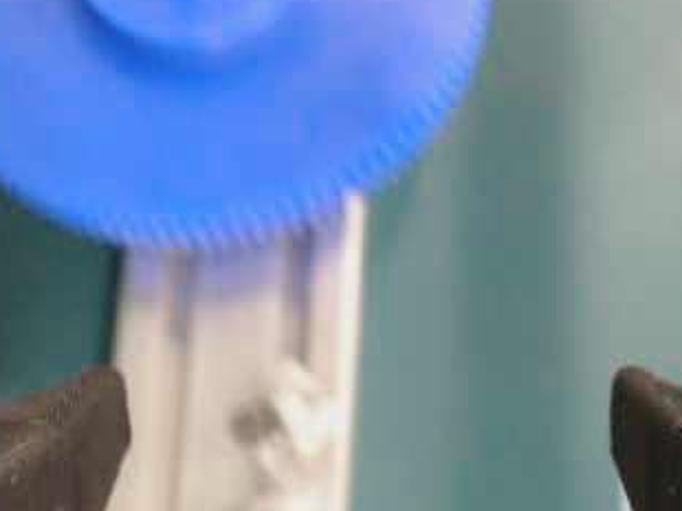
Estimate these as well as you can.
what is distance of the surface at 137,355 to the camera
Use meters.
0.380 m.
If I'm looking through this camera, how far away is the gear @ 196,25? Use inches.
14.6 in.
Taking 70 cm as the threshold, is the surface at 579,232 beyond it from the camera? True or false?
False.
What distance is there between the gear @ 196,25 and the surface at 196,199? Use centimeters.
4.5 cm.
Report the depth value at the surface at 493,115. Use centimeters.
41.0 cm.
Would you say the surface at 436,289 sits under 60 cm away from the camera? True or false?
True.
